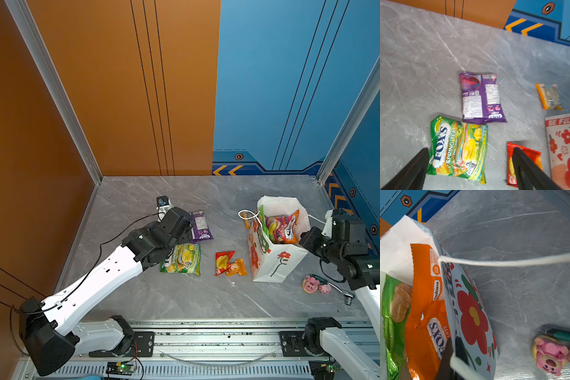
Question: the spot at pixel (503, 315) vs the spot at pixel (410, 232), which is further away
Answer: the spot at pixel (503, 315)

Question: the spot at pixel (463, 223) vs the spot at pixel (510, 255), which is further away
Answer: the spot at pixel (463, 223)

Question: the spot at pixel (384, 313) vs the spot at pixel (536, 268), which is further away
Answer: the spot at pixel (536, 268)

